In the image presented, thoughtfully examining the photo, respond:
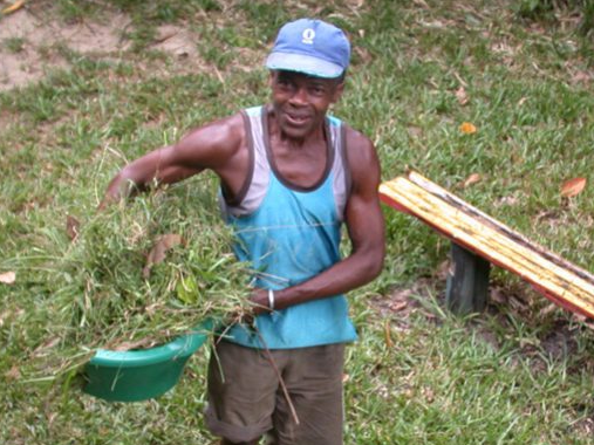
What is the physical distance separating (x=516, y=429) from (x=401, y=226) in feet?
4.19

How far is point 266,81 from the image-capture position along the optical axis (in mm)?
6350

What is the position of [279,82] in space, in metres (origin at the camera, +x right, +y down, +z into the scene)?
(-0.04, -0.36, 3.04)

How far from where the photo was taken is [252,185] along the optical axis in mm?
3106

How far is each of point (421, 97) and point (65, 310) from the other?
3521mm

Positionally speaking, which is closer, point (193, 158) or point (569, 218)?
point (193, 158)

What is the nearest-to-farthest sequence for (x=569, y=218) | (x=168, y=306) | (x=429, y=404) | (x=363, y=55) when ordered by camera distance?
(x=168, y=306), (x=429, y=404), (x=569, y=218), (x=363, y=55)

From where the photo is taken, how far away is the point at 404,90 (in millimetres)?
6267

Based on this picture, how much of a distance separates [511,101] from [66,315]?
3729mm

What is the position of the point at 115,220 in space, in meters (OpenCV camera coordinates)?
(-0.48, 0.00, 3.10)

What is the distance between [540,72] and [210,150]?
153 inches

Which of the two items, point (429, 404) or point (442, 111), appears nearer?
point (429, 404)

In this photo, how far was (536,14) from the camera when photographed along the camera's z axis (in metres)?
6.99

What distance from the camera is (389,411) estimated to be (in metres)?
4.35

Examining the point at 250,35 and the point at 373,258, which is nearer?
the point at 373,258

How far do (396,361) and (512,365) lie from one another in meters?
0.47

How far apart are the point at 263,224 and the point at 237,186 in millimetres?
122

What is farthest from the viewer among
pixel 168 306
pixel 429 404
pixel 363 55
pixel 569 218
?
pixel 363 55

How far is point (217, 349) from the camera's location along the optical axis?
3.35 m

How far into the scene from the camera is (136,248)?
309 cm

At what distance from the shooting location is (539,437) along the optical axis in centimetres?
428

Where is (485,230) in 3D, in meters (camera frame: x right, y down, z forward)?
(0.77, 0.03, 4.77)

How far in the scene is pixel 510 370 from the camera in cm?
458
